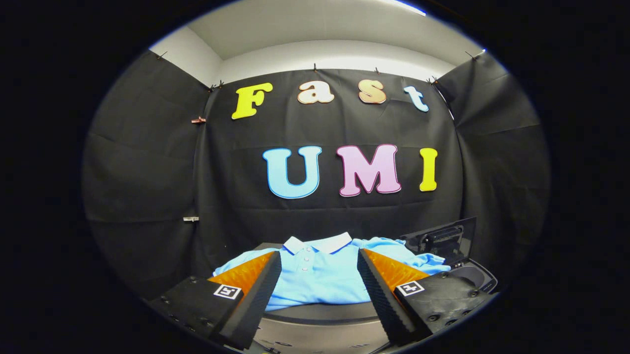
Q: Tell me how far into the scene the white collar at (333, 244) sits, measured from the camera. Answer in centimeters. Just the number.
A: 34.5
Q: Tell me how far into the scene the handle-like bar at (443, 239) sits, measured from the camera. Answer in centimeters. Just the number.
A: 35.2
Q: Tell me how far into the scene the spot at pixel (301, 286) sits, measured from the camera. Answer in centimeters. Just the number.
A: 18.5
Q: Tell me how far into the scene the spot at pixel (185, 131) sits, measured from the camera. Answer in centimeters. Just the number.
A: 74.9
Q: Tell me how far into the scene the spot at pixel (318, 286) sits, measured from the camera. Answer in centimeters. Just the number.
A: 18.4
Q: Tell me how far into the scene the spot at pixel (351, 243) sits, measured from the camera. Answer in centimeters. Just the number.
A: 35.2
